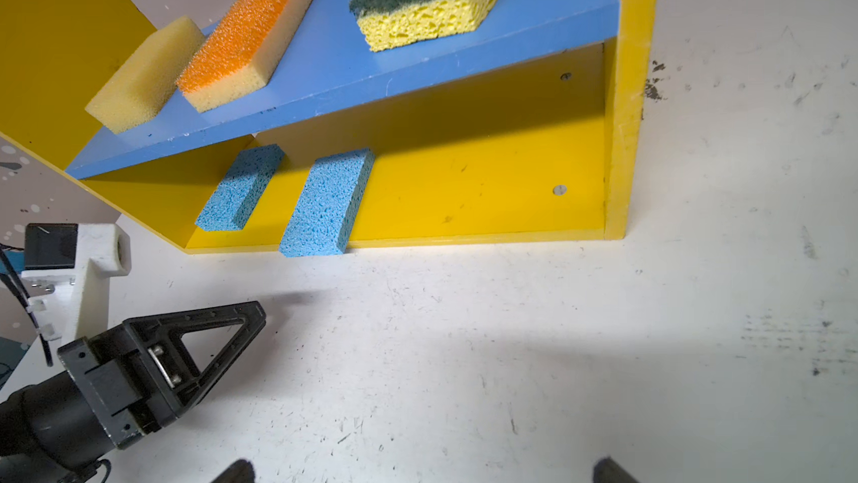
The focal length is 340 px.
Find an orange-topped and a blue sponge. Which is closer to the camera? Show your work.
Orange-topped: at (239, 56), depth: about 21.8 cm
Blue sponge: at (225, 214), depth: about 41.3 cm
Compare the depths: 21.8 < 41.3
Closer to the camera: orange-topped
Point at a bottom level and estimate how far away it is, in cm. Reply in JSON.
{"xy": [477, 144], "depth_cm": 31.9}
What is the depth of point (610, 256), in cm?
23.3
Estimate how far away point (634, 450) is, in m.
0.180
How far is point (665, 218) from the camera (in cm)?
23.0
